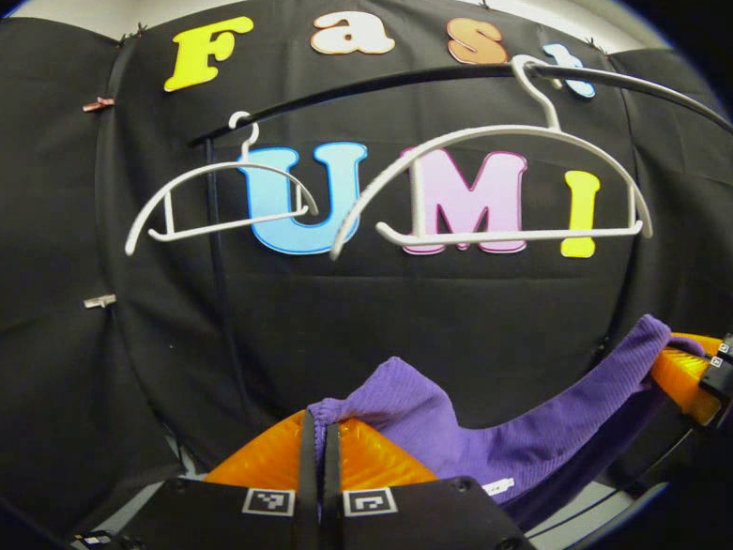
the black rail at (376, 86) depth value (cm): 25.2
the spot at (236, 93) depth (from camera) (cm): 61.4
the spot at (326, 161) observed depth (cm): 68.9
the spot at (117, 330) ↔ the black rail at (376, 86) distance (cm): 105.5
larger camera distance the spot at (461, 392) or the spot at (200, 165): spot at (461, 392)
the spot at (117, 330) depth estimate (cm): 72.8
